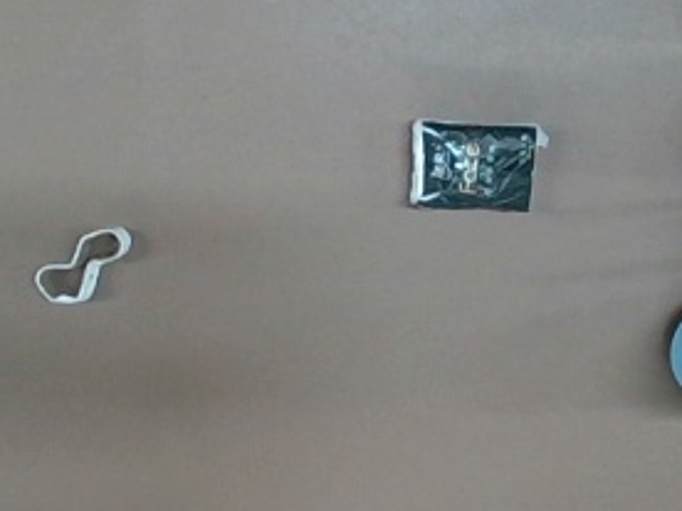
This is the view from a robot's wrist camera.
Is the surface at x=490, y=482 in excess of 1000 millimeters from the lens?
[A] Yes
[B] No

B

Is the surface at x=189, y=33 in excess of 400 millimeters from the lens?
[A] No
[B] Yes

B

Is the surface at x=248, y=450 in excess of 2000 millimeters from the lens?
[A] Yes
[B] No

B

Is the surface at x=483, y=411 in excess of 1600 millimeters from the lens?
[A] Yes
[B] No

B

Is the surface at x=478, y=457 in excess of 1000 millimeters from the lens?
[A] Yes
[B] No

B

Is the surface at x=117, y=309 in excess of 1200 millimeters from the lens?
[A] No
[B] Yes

A

